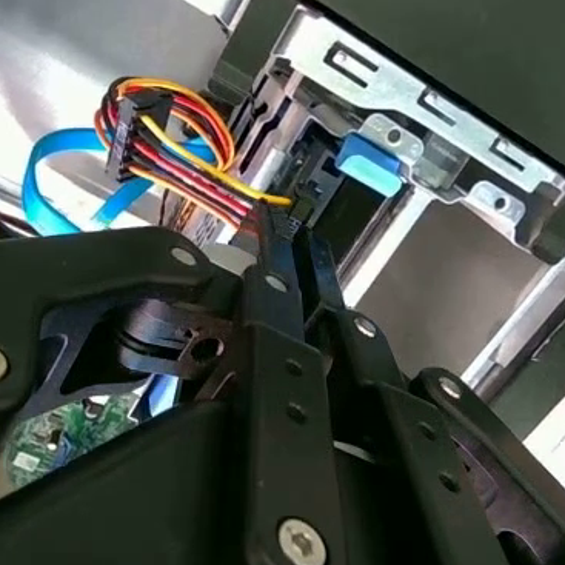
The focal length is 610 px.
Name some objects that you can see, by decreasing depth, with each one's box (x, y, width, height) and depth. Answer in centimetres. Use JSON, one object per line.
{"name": "multicolored wire bundle", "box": [94, 77, 197, 151], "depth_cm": 15.5}
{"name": "blue plastic latch", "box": [336, 134, 67, 63], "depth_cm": 14.9}

